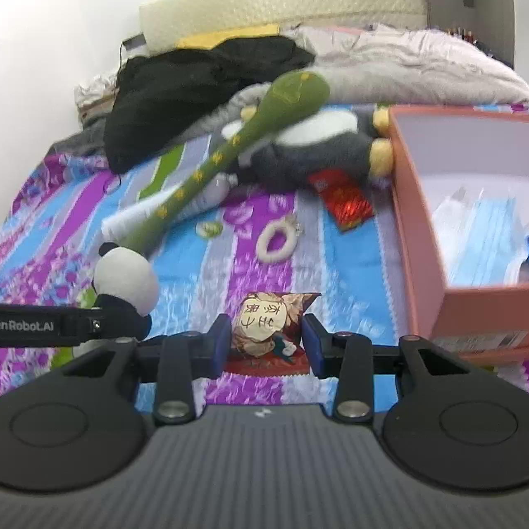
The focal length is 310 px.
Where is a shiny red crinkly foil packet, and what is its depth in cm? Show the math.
Position in the image: (341, 194)
Edges: (324, 169), (360, 224)
Apparent size = √((360 - 324)² + (224 - 169)²) = 66 px
True size ≈ 8.7 cm
Depth = focal length × true size / apparent size = 310 × 8.7 / 66 = 40.9 cm
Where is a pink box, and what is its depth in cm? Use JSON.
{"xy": [446, 149], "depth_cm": 40.4}
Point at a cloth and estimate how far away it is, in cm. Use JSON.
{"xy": [166, 91], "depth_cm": 59.6}
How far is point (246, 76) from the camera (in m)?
0.66
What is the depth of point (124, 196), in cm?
56.9
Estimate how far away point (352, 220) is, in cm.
39.6
